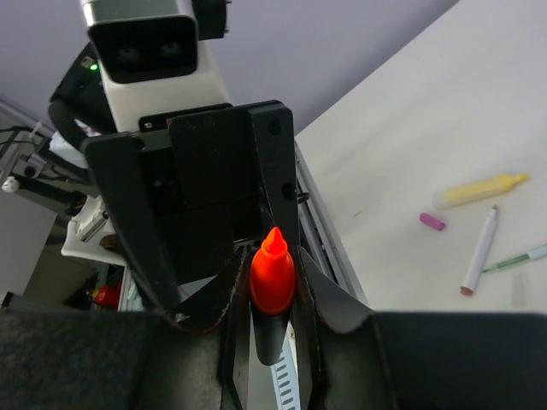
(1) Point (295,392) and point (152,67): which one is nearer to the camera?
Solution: The nearer one is point (152,67).
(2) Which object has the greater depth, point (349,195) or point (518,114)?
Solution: Point (349,195) is the farther one.
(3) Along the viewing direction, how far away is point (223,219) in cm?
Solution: Looks like 18.7 centimetres.
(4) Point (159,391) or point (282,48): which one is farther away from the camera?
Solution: Point (282,48), I'd say.
